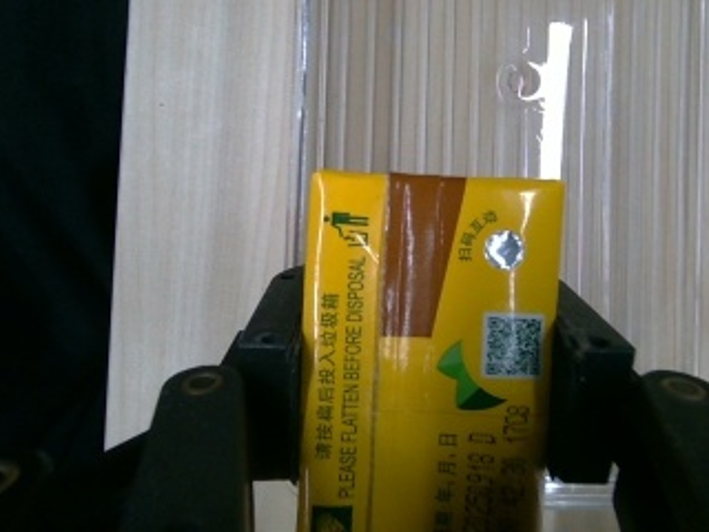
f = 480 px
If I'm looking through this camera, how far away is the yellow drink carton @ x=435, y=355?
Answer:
Around 7.6 cm.
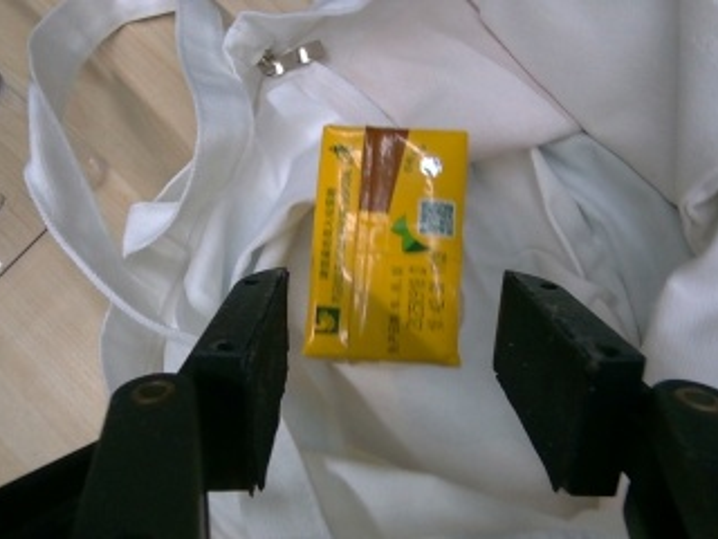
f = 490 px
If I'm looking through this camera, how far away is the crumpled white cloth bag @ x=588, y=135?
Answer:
Around 21.7 cm.
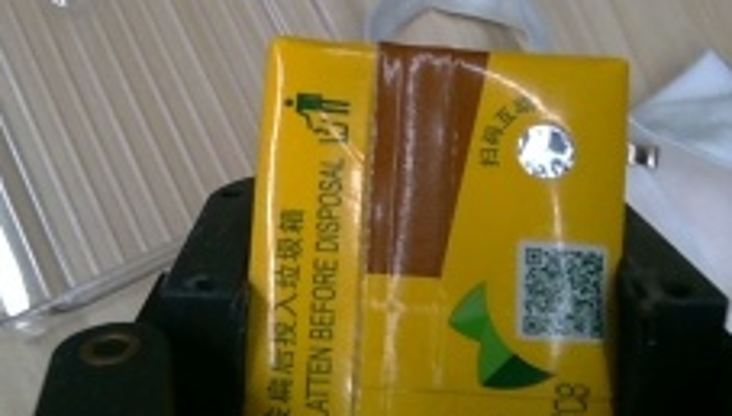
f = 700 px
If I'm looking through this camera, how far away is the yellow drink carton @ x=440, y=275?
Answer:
Around 7.7 cm.
